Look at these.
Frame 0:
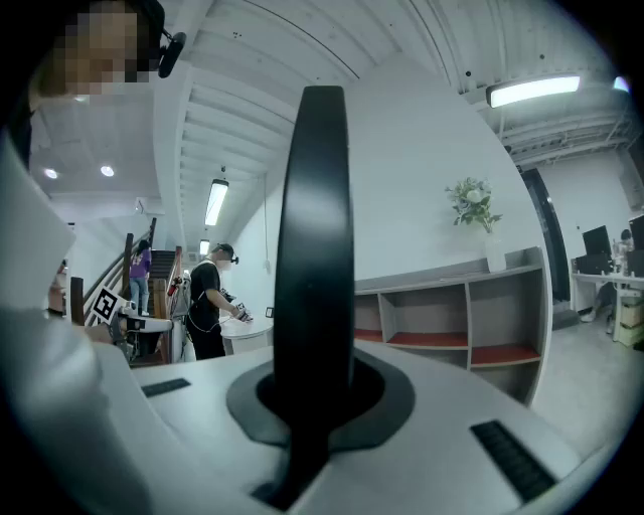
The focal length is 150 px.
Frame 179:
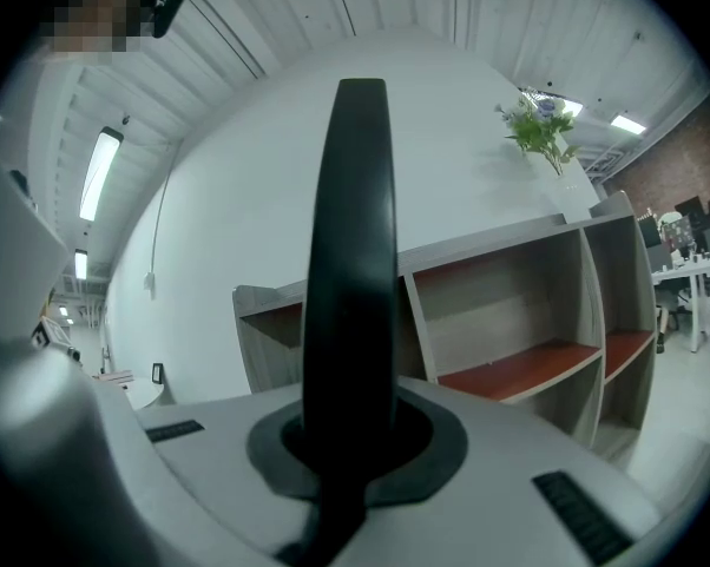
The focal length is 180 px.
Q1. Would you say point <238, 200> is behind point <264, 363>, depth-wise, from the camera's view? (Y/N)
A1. Y

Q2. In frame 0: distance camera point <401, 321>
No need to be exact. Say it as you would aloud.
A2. six hundred seventeen millimetres

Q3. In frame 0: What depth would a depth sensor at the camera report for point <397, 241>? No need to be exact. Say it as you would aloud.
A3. six hundred fifty millimetres

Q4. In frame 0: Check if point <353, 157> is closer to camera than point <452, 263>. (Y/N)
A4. N

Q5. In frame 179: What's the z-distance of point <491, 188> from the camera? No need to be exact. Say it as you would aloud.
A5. three hundred seventeen millimetres

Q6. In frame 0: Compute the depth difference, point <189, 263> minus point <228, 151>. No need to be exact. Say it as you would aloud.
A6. one thousand eight hundred ninety-five millimetres

